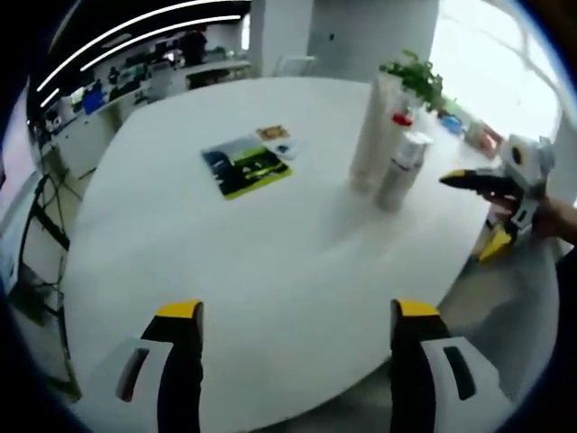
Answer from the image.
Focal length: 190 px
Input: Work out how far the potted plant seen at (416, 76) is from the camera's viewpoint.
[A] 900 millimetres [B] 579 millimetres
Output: [B] 579 millimetres
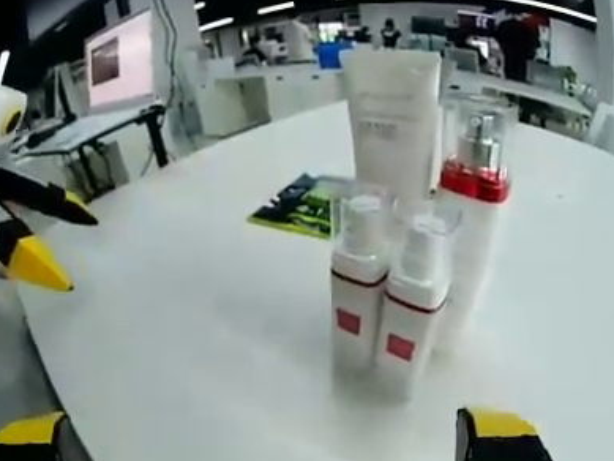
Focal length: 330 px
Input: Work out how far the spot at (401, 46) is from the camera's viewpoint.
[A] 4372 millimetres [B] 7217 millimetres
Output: [A] 4372 millimetres
